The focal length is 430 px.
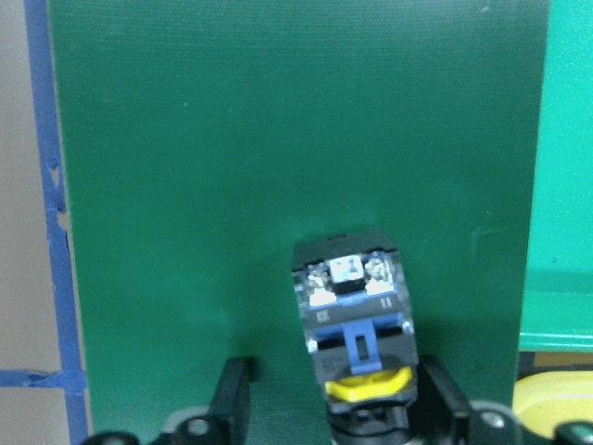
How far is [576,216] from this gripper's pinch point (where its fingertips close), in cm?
14.9

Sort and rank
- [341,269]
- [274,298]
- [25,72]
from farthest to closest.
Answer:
[25,72]
[274,298]
[341,269]

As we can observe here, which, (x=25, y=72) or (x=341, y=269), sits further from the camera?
(x=25, y=72)

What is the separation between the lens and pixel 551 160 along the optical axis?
207 millimetres

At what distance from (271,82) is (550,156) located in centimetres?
15.1

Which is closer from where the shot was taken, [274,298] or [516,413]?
[274,298]

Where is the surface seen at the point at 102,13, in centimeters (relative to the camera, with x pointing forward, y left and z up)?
(12.5, 5.7, 6.1)

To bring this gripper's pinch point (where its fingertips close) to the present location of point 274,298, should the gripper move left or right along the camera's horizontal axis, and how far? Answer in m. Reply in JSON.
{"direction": "left", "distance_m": 0.020}

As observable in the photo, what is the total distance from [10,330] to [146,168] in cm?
14.9

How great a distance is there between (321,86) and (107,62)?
64mm

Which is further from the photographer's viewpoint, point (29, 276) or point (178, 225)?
point (29, 276)

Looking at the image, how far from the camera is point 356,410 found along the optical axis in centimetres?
12.1

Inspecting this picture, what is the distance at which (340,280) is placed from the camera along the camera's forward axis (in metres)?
0.120

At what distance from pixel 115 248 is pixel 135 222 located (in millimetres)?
11

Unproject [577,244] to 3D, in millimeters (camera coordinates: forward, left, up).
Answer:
(215, -140, -11)

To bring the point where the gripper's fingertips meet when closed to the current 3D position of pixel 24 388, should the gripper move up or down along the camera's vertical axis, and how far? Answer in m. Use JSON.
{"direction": "down", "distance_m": 0.030}

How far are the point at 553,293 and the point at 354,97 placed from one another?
6.33 inches

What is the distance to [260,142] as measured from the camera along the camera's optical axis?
0.437 ft

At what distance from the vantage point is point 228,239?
0.455ft

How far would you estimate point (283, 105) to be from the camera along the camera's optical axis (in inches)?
5.18

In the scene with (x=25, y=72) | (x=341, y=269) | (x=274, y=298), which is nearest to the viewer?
(x=341, y=269)

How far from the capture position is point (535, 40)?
12.9cm

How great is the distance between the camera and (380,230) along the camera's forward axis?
0.136 m

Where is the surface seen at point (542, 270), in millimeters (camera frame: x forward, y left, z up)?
(217, -123, -24)

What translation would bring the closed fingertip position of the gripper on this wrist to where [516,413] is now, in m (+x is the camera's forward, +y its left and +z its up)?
(0.040, -0.090, -0.031)

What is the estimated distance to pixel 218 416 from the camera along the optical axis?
11.5 centimetres

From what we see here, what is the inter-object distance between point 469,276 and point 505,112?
0.053m
